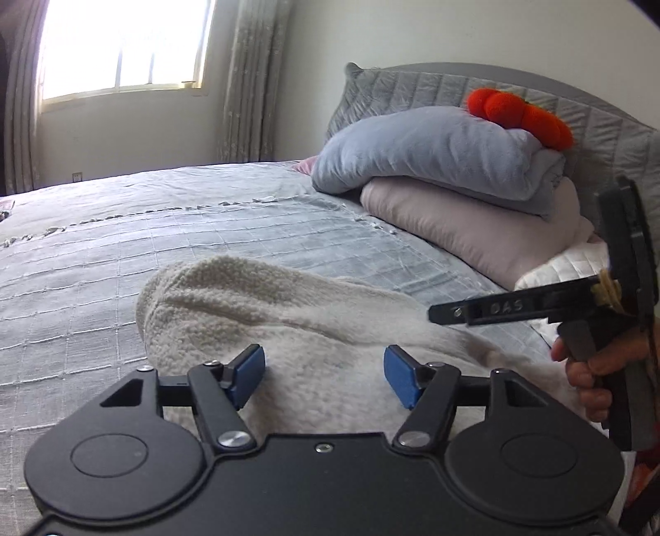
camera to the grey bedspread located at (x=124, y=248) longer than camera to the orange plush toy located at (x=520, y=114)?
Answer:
Nope
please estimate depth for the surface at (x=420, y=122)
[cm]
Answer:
Approx. 69.8 cm
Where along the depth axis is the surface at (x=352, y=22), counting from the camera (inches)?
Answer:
Approx. 56.5 in
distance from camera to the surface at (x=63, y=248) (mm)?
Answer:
Approx. 461 mm
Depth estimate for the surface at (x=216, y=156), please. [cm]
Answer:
Approx. 216.9 cm
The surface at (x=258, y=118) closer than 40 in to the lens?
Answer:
Nope
